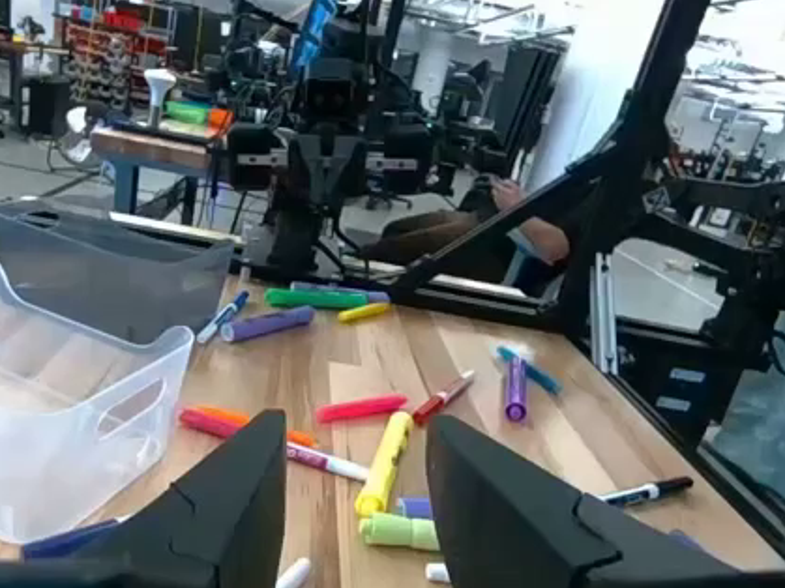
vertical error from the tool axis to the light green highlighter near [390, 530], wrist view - 16.4 cm down
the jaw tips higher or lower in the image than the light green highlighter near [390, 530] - higher
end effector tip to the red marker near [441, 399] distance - 42.4 cm
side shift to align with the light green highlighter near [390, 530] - 3.3 cm to the right
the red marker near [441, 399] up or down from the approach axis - down
